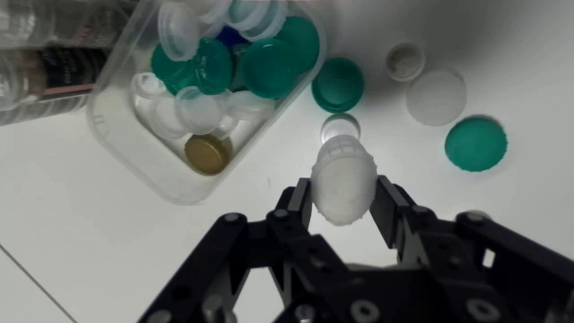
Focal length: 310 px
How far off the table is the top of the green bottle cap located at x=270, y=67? 3.4 centimeters
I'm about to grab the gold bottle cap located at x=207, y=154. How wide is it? 3.9 centimeters
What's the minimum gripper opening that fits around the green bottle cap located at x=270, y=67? 4.2 centimeters
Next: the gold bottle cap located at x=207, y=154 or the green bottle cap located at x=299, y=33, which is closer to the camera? The green bottle cap
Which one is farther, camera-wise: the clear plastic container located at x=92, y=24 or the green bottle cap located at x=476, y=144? The green bottle cap
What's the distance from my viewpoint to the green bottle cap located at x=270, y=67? 21.8 centimeters
